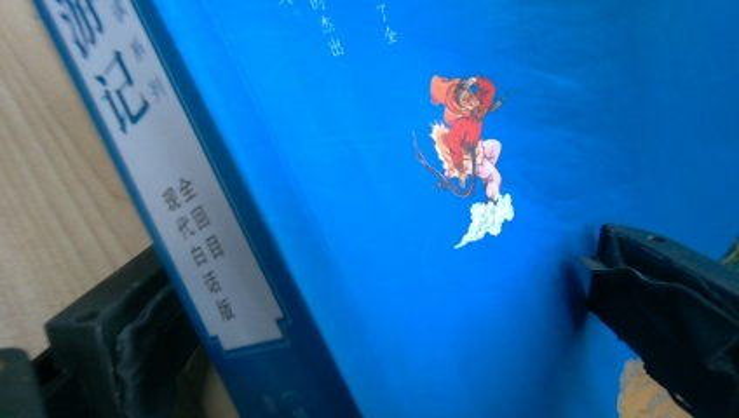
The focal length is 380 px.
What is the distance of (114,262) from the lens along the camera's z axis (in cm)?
9.7

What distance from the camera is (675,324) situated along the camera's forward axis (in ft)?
0.232

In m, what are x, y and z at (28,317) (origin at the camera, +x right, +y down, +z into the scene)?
(-0.075, 0.024, 0.083)

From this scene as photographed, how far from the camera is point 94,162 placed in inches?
4.13

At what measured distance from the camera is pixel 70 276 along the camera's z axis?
0.090m

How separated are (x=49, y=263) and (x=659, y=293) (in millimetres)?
134

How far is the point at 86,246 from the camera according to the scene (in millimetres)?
95

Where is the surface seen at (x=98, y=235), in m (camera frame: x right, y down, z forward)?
(-0.070, 0.007, 0.098)

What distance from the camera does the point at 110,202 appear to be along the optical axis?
103mm

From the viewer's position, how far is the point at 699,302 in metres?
0.067

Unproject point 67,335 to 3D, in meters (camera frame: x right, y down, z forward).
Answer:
(-0.043, 0.018, 0.053)

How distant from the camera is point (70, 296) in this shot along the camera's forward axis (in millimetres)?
89

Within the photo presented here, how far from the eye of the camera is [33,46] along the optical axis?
0.361 ft
